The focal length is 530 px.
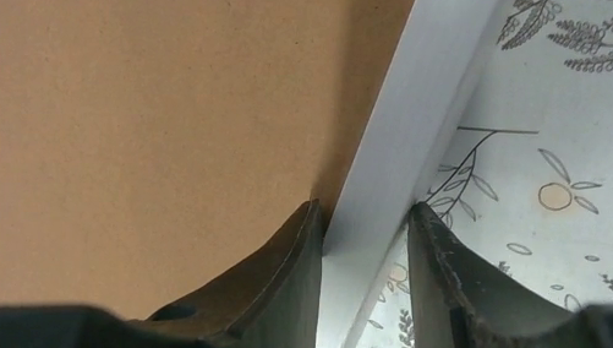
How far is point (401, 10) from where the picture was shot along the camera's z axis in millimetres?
134

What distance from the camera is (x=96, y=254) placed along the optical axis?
0.728 ft

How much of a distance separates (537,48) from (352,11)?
50 millimetres

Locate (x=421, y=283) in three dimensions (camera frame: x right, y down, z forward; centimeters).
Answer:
(2.6, 2.5, 11.9)

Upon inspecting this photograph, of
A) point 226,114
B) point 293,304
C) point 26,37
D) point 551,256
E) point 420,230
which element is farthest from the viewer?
point 26,37

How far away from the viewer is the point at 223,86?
16.8cm

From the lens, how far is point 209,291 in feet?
0.29

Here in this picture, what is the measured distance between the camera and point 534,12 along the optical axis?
0.13 metres

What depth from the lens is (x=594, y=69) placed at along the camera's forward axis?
124 millimetres

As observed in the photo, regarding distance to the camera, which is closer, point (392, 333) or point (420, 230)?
point (420, 230)

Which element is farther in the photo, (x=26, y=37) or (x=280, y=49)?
(x=26, y=37)

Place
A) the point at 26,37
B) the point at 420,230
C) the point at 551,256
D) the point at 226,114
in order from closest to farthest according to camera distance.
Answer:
the point at 420,230 < the point at 551,256 < the point at 226,114 < the point at 26,37

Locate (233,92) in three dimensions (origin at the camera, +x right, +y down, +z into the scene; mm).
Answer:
(-22, -25, 167)

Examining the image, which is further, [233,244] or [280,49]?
[233,244]

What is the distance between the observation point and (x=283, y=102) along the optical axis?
159 millimetres

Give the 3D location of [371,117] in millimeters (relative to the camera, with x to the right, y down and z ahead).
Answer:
(17, -14, 132)

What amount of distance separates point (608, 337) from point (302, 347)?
0.09m

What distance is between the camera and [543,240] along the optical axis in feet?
0.47

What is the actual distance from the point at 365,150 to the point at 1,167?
16.9 cm

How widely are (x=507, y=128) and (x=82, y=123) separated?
0.15 meters

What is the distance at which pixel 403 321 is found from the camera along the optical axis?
0.17 meters

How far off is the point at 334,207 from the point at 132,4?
9.3cm
